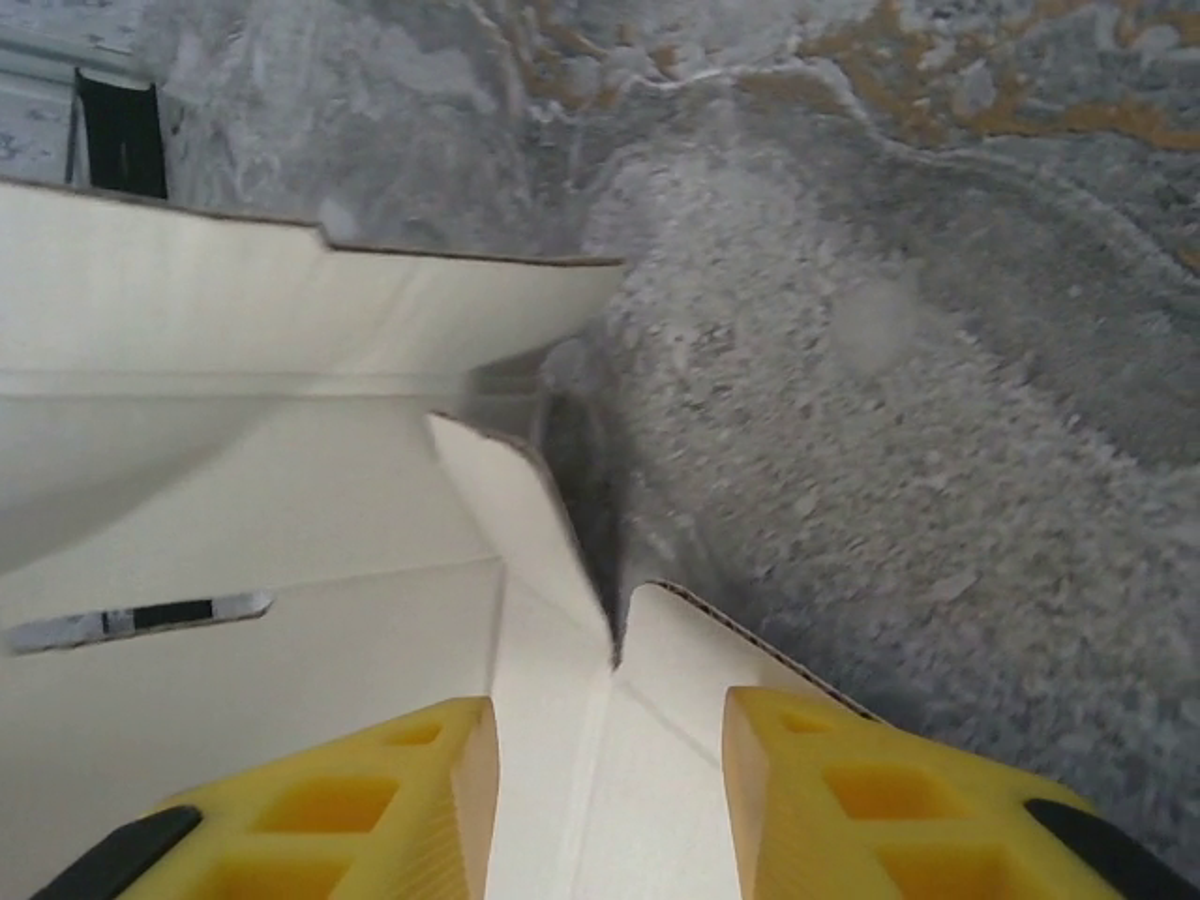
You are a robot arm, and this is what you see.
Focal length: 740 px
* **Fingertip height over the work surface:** 3.1cm
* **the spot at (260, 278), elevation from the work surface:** 6.2cm
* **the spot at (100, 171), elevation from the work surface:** 3.6cm
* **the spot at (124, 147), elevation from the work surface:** 2.2cm
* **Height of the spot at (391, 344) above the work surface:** 4.0cm
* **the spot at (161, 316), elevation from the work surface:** 7.2cm
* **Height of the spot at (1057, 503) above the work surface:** 0.0cm
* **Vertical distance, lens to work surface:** 8.9cm
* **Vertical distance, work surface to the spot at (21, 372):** 8.7cm
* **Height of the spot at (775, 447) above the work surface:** 0.0cm
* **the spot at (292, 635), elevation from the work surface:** 5.1cm
